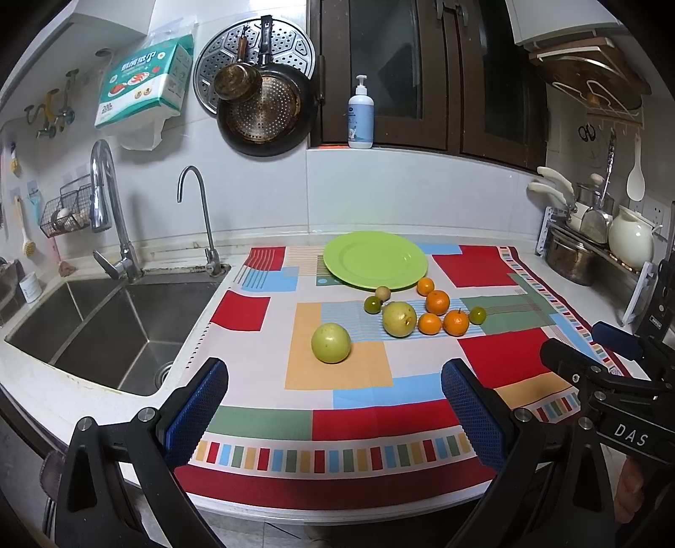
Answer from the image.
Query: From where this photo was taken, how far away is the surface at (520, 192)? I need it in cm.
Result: 58.2 cm
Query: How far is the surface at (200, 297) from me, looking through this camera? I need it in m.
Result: 0.566 m
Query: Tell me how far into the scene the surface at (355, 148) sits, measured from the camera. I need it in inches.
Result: 21.6 in
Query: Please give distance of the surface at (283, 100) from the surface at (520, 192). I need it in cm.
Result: 68.0 cm
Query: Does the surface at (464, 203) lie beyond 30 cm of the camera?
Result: yes
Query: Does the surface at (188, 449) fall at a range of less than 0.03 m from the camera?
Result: no
